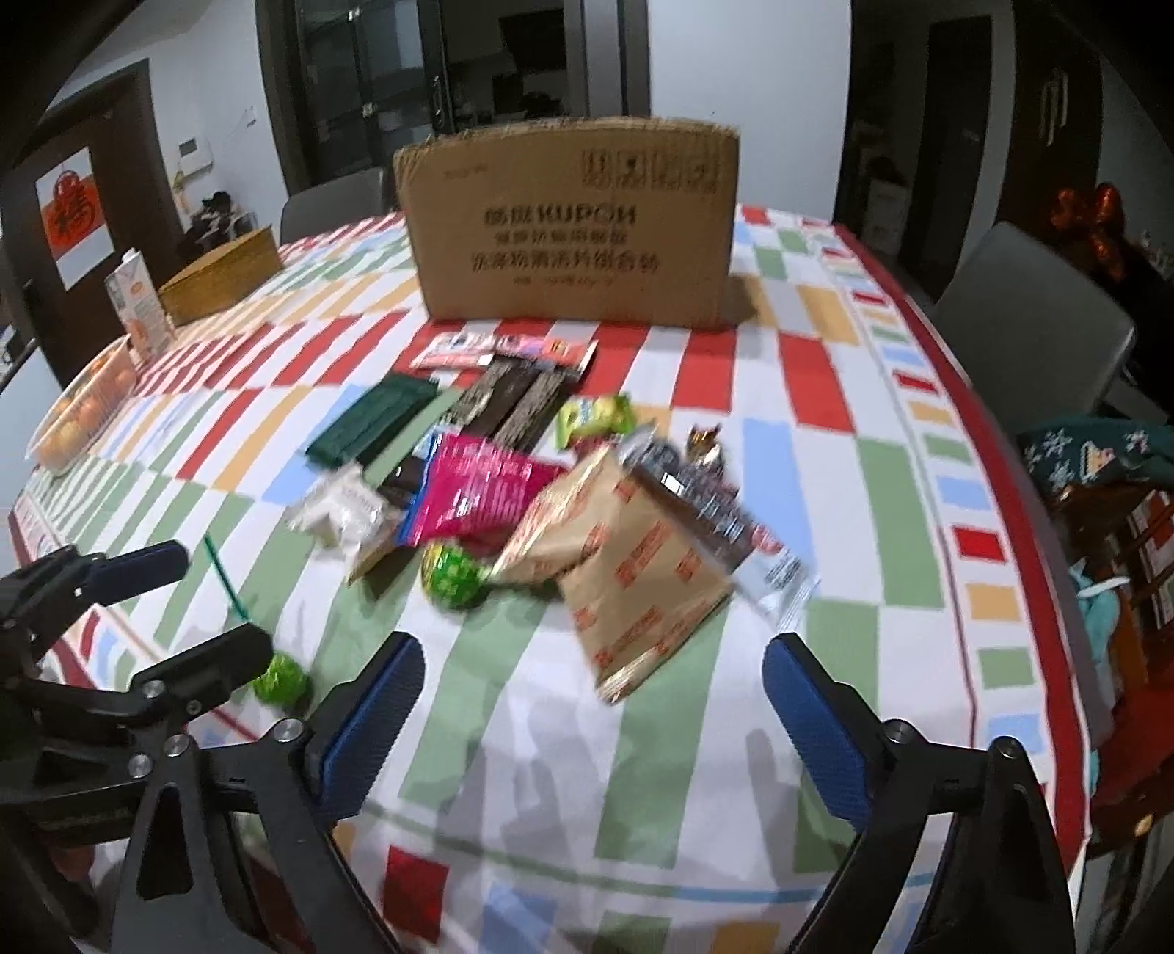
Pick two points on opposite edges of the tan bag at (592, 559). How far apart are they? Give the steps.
Actual size: about 7.8 cm
Edges: (536, 499), (676, 648)
Apparent size = sqrt((676 - 536)^2 + (648 - 499)^2) = 204 px
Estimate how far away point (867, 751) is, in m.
0.061
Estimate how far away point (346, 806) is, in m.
0.061
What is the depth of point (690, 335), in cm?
30.8
